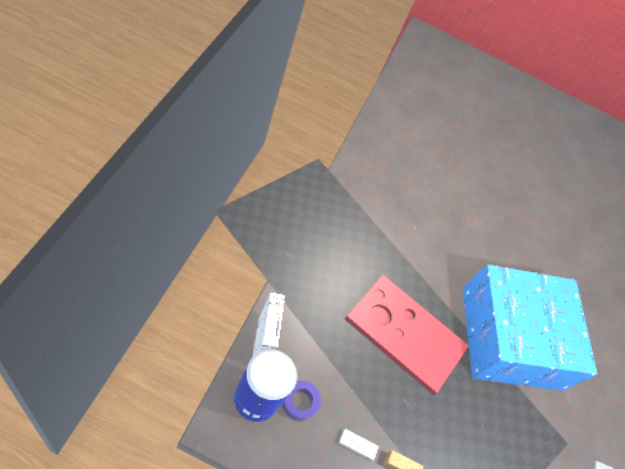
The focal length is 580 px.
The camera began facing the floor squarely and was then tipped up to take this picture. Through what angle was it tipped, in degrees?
35
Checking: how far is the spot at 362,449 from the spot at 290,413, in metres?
0.12
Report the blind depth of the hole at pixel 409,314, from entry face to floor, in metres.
0.01
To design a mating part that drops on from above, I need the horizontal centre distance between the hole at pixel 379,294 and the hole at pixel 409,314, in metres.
0.06
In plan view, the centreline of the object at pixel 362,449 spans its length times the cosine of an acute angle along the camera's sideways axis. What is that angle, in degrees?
23
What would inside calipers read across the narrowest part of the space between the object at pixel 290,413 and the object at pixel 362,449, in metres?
0.05
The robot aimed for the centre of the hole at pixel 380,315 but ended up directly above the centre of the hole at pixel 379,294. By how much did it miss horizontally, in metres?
0.04
